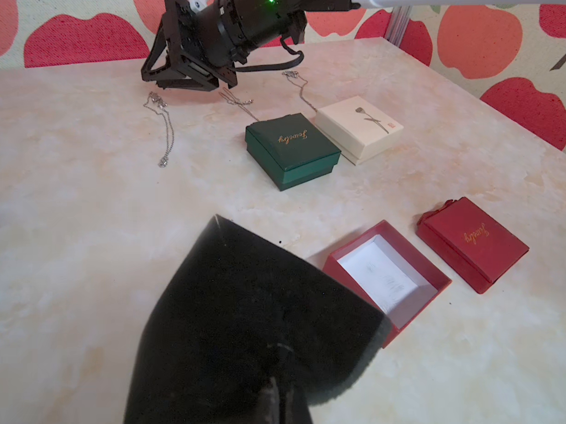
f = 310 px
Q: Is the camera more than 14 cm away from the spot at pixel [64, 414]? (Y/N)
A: Y
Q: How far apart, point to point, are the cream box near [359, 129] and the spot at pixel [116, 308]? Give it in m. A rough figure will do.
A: Approximately 0.33 m.
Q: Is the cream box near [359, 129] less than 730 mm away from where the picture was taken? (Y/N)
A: Y
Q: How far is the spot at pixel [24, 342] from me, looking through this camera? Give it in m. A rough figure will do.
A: Depth: 0.22 m.
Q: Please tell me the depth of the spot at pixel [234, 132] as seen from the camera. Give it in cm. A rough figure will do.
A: Approximately 42 cm.
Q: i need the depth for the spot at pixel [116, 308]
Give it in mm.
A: It's 243 mm away.
